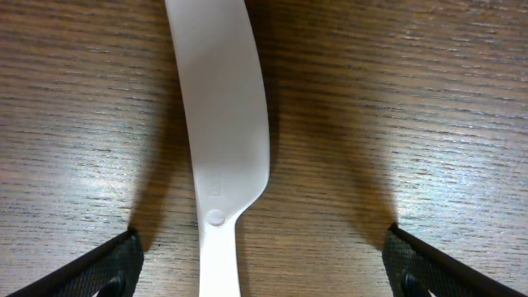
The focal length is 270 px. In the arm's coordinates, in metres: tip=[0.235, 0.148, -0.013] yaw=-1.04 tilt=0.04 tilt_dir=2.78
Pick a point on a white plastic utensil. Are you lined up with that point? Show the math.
White plastic utensil: at (215, 49)
Going straight down, the gripper lands at: (262, 241)
Error right in the image ~ -0.012 m
Error up in the image ~ 0.065 m
Image right, in the arm's axes = (cos(yaw), sin(yaw)) = (cos(-1.04), sin(-1.04)) = (0.506, -0.862)
Image up, in the arm's axes = (-sin(yaw), cos(yaw)) = (0.862, 0.506)
Move = error right * image right + error up * image up = -0.012 * (0.506, -0.862) + 0.065 * (0.862, 0.506) = (0.050, 0.043) m
Target = tip + move = (0.235, 0.148) + (0.050, 0.043) = (0.285, 0.191) m
Distance to move = sqrt(0.050**2 + 0.043**2) = 0.066 m
Lined up (within 0.02 m)? 0.066 >= 0.02, so no
